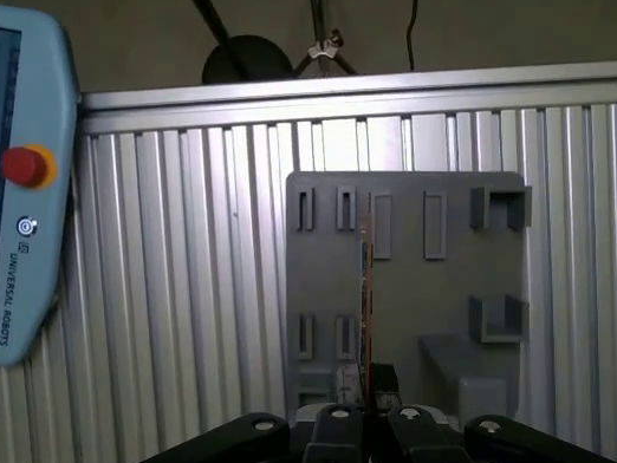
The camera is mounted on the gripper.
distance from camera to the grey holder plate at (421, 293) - 15.9 inches
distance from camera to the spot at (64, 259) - 16.9 inches
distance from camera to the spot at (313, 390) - 15.5 inches
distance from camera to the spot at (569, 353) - 16.0 inches
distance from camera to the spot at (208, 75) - 47.1 inches
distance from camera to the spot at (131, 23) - 49.5 inches
